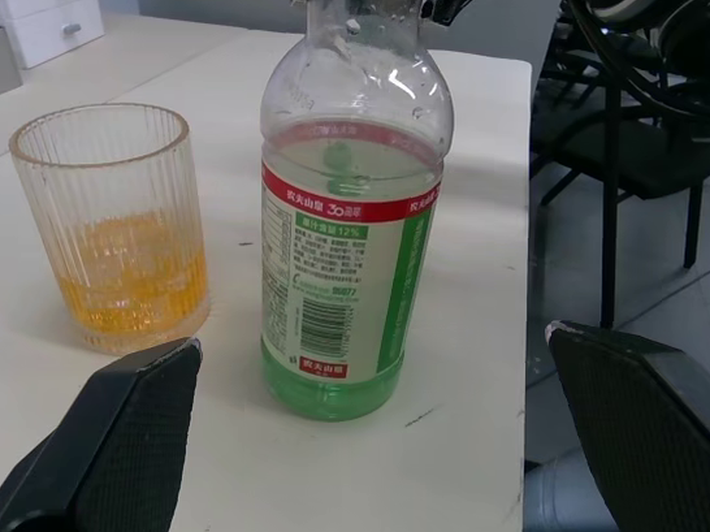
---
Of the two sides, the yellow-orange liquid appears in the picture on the left.
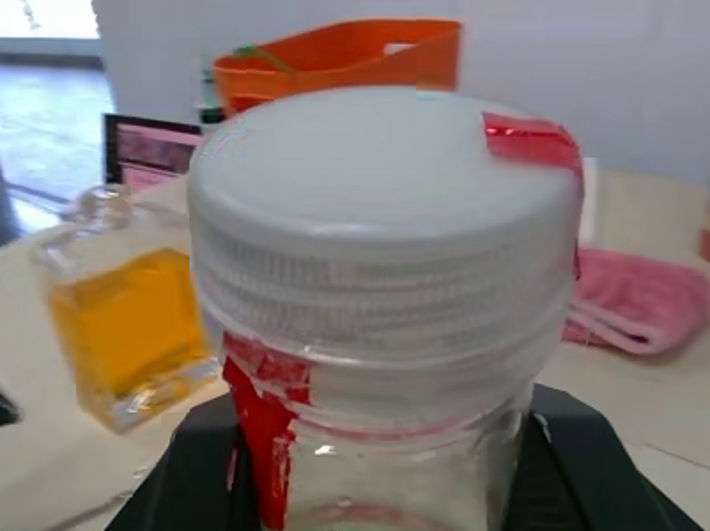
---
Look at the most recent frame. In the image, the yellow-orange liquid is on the left.
